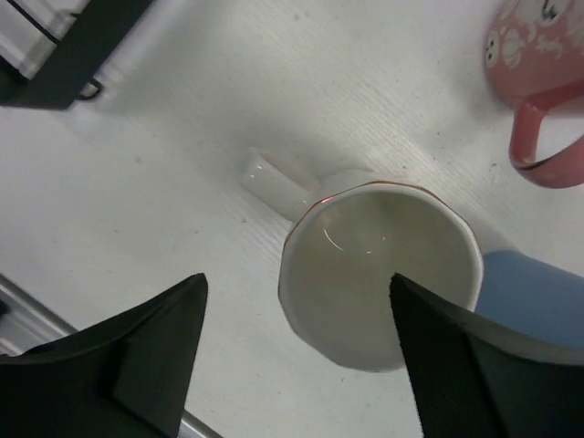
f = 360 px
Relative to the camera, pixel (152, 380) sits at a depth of 8.8 cm.
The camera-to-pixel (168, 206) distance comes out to 25.5 cm.
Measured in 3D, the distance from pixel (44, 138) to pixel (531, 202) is 33.8 cm.
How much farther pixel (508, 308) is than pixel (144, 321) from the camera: 10.3 cm.
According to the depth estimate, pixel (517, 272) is 21.3 cm from the camera.
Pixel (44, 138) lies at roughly 24.5 cm from the camera.
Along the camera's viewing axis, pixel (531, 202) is 24.3 cm out.
